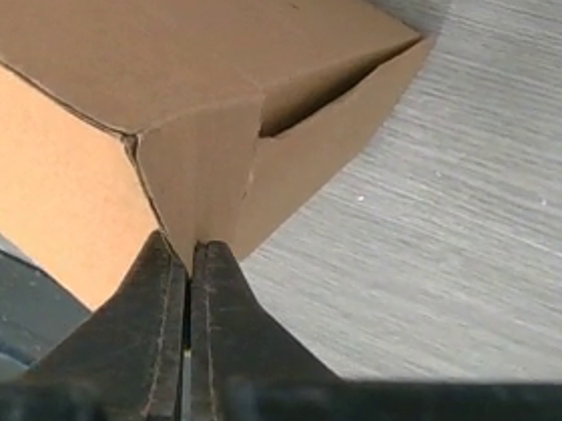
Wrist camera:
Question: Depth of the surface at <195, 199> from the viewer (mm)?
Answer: 151 millimetres

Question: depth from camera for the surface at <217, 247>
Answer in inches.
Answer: 5.4 inches

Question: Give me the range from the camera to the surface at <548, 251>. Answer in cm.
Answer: 34.0 centimetres

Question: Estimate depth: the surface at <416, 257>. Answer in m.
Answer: 0.360 metres

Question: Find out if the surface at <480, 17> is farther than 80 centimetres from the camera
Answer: nope

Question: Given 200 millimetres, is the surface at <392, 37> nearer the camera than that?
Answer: nope

